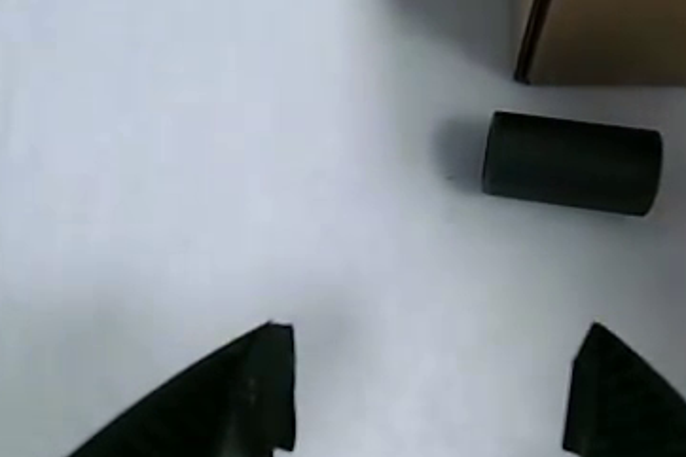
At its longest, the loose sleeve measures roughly 4 centimeters.
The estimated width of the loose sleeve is 2 centimeters.
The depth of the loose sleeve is 18 centimeters.
